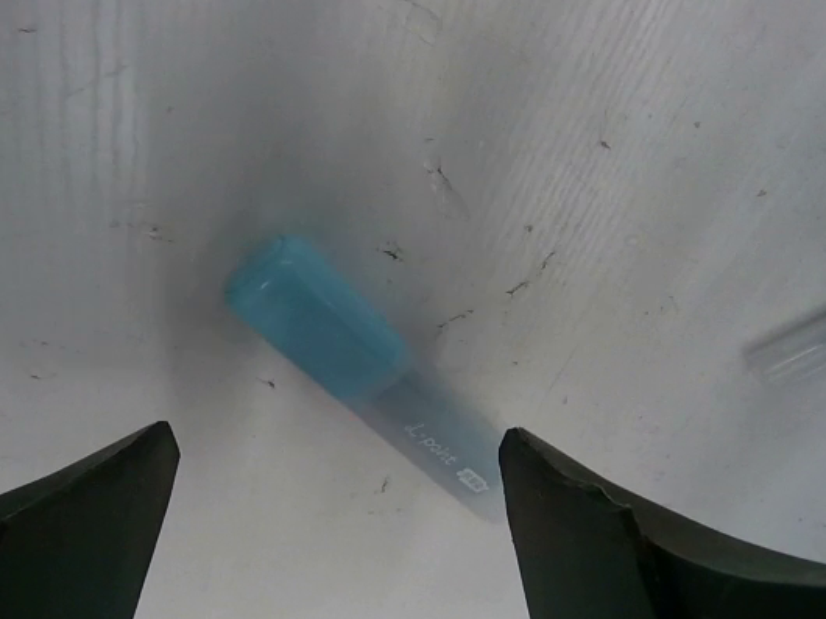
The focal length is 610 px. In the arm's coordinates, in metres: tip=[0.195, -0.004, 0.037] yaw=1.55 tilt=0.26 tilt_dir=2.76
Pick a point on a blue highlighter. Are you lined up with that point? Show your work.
Blue highlighter: pixel (324, 331)
Going straight down, the gripper lands at: (333, 405)
Error right in the picture ~ -0.001 m
Error up in the picture ~ 0.024 m
Picture right, in the arm's axes = (cos(yaw), sin(yaw)) = (cos(1.55), sin(1.55)) = (0.021, 1.000)
Picture up, in the arm's axes = (-sin(yaw), cos(yaw)) = (-1.000, 0.021)
Move = error right * picture right + error up * picture up = -0.001 * (0.021, 1.000) + 0.024 * (-1.000, 0.021) = (-0.024, 0.000) m
Goal = tip + move = (0.195, -0.004) + (-0.024, 0.000) = (0.171, -0.004) m
Length of the move = sqrt((-0.024)**2 + 0.000**2) = 0.024 m
Lined up (within 0.02 m)? 0.024 >= 0.02, so no
